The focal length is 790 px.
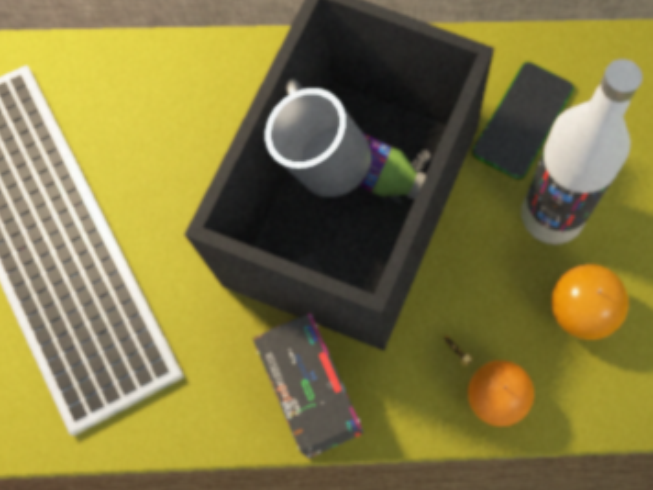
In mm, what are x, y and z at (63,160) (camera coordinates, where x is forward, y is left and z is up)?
(973, 303, 96)

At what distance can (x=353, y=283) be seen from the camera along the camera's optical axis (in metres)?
0.909

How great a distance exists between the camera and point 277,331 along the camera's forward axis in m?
0.821

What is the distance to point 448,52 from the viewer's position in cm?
82.7

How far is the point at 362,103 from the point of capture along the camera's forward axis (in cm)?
98.5

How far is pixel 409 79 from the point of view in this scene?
91.0 centimetres

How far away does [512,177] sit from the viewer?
93.6 cm

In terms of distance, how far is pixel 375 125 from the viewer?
38.34 inches

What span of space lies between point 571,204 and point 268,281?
318 millimetres

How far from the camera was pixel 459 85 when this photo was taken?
2.867 ft

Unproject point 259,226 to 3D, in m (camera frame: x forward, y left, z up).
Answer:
(0.930, 0.076, 0.020)

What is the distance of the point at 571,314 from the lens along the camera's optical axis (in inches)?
32.15

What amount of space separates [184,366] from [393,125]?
375 mm

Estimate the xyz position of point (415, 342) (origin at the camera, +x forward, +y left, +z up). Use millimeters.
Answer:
(883, -100, -109)
